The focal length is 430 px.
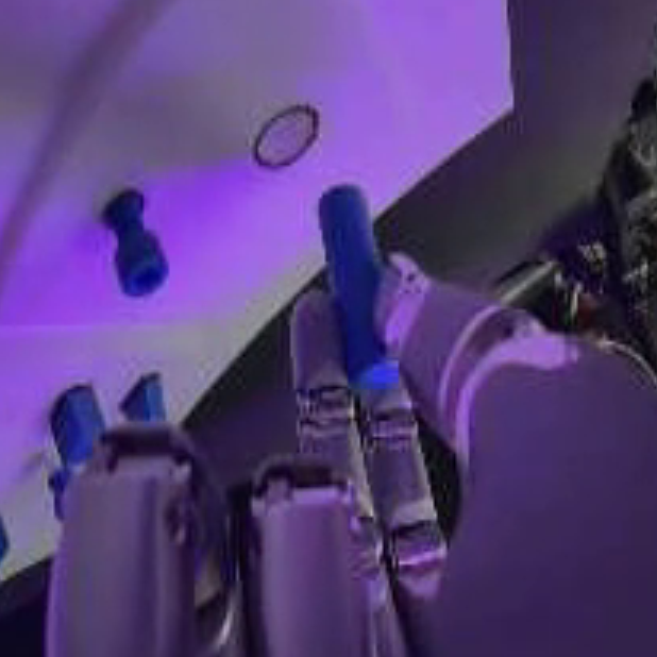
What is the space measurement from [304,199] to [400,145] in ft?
0.153

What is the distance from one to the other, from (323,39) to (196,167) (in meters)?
0.045

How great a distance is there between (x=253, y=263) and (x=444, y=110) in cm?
9.8

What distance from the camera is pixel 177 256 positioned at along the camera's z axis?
0.507 ft

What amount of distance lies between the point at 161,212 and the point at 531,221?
38.5cm

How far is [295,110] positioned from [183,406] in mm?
185

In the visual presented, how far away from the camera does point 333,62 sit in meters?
0.128

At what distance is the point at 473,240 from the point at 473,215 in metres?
0.055

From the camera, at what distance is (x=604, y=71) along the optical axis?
8.40 inches

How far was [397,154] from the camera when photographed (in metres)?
0.192

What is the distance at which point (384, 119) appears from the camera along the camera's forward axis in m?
0.166

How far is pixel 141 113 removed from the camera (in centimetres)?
10.2

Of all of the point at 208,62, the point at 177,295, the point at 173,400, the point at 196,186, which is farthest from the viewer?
the point at 173,400

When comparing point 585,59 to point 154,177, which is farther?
point 585,59

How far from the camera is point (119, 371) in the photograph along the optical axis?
18.5cm

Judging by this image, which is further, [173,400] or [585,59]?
[173,400]

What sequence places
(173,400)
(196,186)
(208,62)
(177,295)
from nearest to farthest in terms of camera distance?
(208,62) < (196,186) < (177,295) < (173,400)

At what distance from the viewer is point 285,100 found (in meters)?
0.128

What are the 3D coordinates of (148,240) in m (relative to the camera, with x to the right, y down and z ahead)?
(-0.049, -0.020, 0.116)

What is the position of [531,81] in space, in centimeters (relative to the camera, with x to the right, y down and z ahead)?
(9.2, -10.5, 19.2)

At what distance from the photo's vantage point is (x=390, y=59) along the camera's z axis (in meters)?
0.140

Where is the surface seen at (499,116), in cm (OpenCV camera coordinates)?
(8.1, -9.2, 20.7)

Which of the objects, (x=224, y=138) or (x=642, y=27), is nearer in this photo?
(x=224, y=138)
